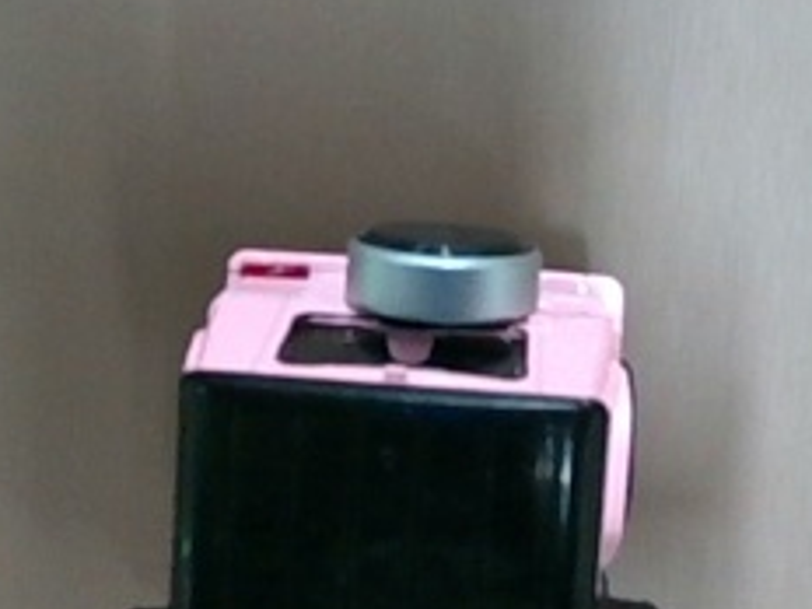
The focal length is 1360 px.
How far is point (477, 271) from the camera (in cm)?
13.6
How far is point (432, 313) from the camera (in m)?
0.134
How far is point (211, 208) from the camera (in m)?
0.177
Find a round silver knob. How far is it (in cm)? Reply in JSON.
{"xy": [414, 271], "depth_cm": 13.5}
